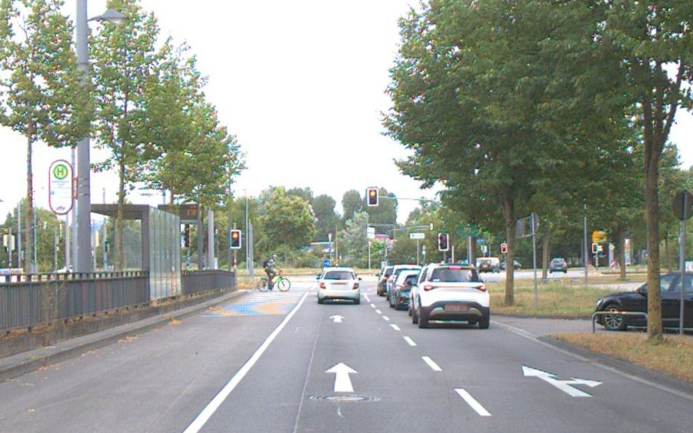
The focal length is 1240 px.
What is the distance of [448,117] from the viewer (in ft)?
143

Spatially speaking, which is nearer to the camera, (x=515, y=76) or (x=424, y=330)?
(x=515, y=76)

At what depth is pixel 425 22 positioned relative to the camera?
43.3 m

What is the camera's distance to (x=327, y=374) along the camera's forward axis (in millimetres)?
18026

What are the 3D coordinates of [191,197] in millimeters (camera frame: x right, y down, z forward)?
(-6636, -775, 53234)

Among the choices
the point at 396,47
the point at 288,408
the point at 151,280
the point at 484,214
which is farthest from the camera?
the point at 484,214

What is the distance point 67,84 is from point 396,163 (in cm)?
2953

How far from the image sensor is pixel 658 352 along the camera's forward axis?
2075cm

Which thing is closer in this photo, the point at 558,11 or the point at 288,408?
the point at 288,408

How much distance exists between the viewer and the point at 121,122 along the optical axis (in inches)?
1277

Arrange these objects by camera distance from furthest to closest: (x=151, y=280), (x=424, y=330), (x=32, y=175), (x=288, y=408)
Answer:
(x=151, y=280), (x=424, y=330), (x=32, y=175), (x=288, y=408)

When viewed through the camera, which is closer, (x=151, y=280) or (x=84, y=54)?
(x=84, y=54)

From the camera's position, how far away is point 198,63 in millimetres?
43455

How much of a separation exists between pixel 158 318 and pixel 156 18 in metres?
7.76

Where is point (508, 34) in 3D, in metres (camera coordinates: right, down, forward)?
(3.00, -3.21, 23.03)

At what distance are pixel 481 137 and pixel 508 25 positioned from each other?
19.5m

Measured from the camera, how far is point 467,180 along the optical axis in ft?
170

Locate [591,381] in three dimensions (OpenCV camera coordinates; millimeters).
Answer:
(3487, 2221, 17510)

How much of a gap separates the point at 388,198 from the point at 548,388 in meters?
55.1

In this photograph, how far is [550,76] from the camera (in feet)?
74.2

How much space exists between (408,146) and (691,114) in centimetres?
2162

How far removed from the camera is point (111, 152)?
107 feet

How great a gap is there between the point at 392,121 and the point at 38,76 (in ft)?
72.7
